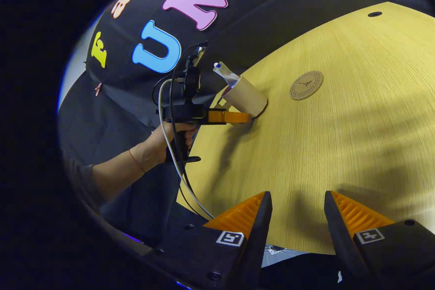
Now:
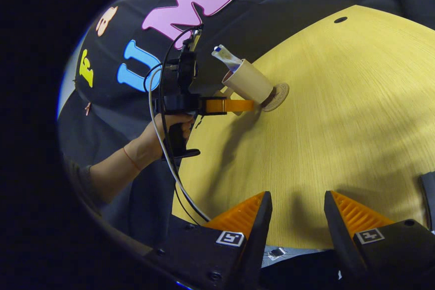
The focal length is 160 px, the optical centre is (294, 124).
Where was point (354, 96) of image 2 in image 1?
[396, 90]
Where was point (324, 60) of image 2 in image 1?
[360, 50]
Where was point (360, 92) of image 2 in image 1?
[402, 87]
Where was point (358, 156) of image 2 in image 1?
[401, 153]
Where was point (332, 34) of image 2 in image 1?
[364, 27]
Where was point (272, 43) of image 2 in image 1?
[299, 30]
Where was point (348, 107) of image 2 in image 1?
[390, 101]
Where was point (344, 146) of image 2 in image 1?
[386, 141]
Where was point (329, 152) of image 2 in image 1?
[370, 147]
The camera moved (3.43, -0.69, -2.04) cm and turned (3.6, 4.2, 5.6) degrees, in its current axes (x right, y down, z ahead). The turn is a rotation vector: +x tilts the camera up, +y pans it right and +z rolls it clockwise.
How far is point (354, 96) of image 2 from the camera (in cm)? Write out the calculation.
In image 1: (396, 90)
Lens distortion: too large to triangulate
Estimated depth ~ 21.6 cm
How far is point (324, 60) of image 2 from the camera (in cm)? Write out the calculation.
In image 1: (360, 50)
Lens distortion: too large to triangulate
Estimated depth ~ 32.3 cm
